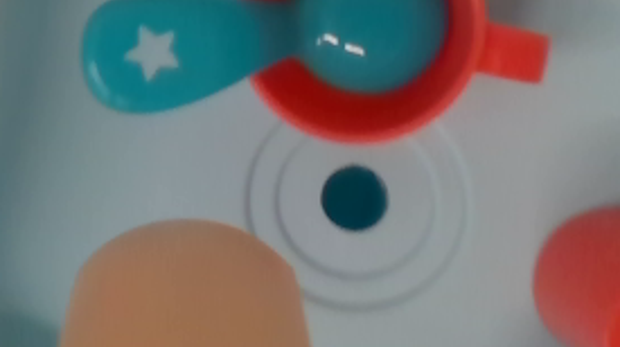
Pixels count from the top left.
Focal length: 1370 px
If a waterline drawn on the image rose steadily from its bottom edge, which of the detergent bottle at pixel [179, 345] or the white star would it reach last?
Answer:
the white star
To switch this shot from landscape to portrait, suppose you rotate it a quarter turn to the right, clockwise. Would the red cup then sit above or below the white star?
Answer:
below
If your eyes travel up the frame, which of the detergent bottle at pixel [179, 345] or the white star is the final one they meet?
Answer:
the white star
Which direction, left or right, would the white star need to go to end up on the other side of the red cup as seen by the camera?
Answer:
right
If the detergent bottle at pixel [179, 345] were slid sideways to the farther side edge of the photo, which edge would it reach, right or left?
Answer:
right
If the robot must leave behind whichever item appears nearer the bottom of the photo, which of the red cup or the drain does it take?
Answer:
the red cup
